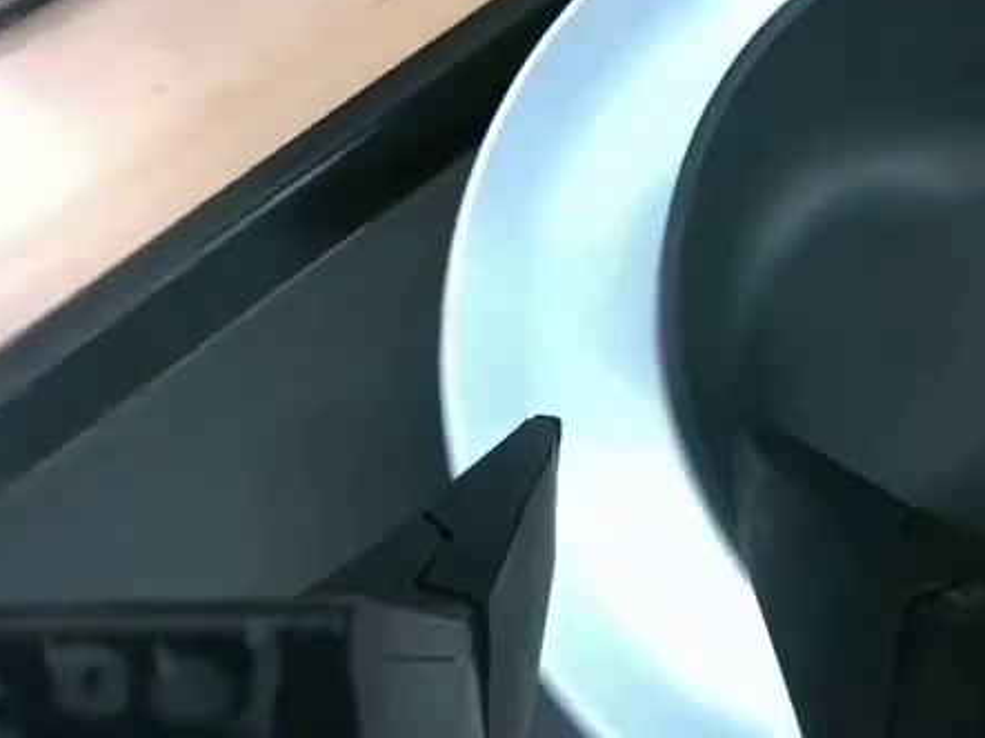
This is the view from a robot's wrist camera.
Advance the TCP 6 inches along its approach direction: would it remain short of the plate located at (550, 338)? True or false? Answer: false
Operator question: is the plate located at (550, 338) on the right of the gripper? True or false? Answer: false
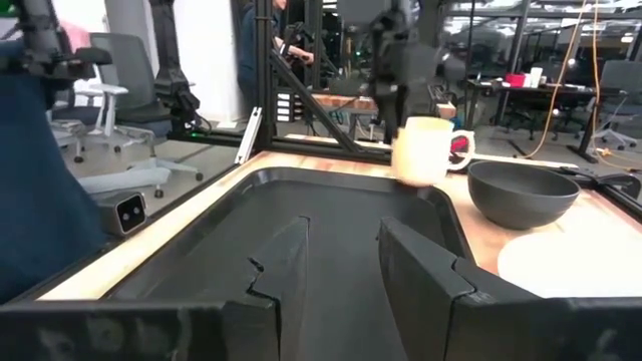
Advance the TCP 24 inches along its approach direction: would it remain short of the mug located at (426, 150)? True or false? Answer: false
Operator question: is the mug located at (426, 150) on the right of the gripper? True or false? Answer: true
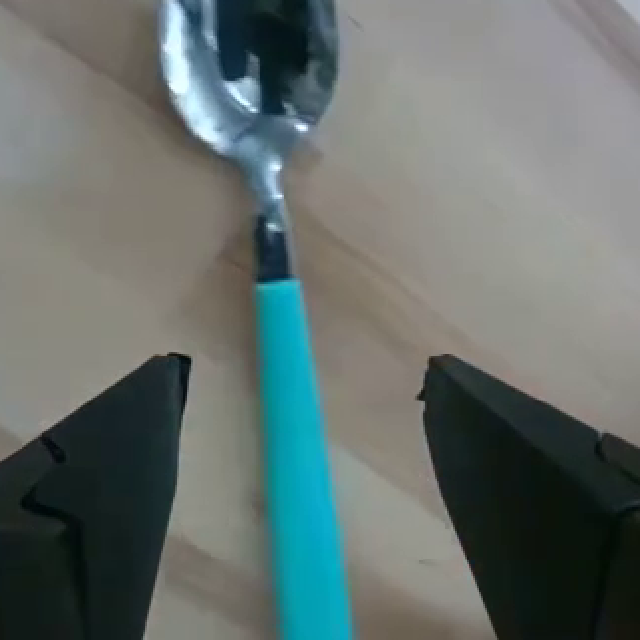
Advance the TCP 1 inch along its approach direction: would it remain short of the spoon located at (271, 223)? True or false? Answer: true
